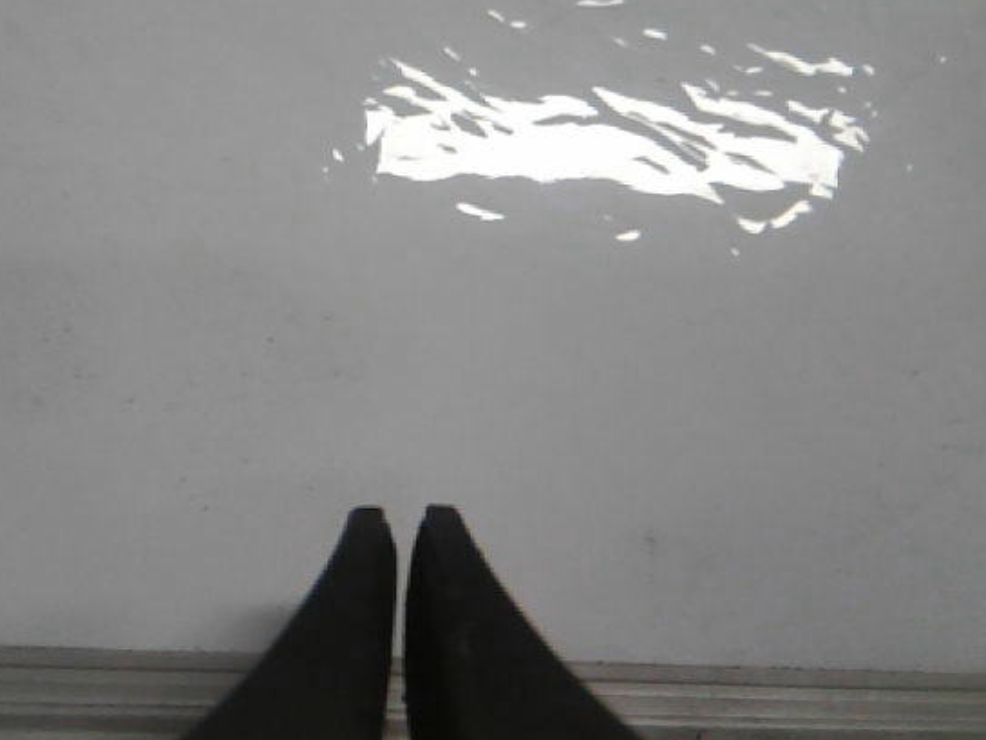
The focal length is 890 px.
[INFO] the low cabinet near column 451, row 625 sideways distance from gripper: Not in this picture
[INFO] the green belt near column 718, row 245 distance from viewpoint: Can't see any green belt
[INFO] ledge (x, y): column 47, row 701
